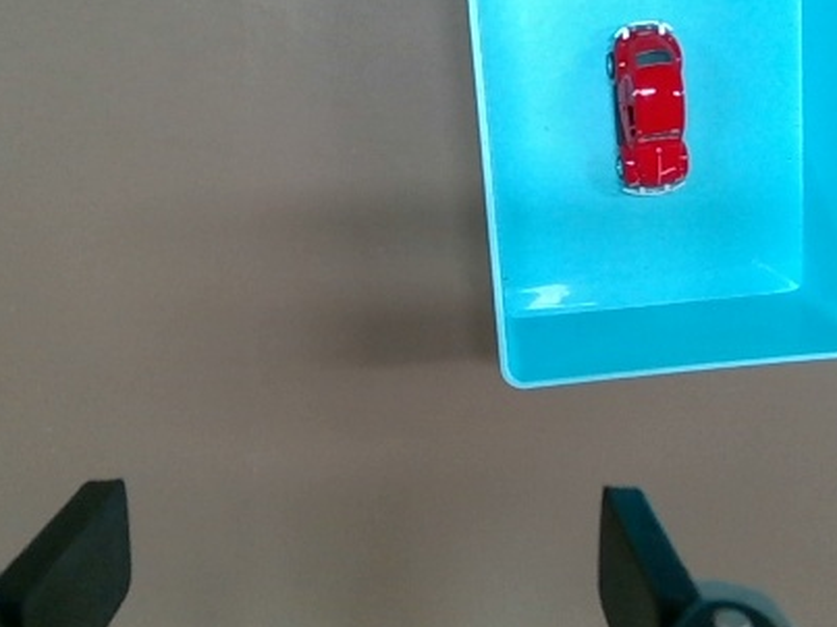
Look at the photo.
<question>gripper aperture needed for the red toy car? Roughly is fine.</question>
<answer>roughly 4cm</answer>
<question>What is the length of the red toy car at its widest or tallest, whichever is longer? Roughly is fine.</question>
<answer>I make the red toy car about 11cm.</answer>
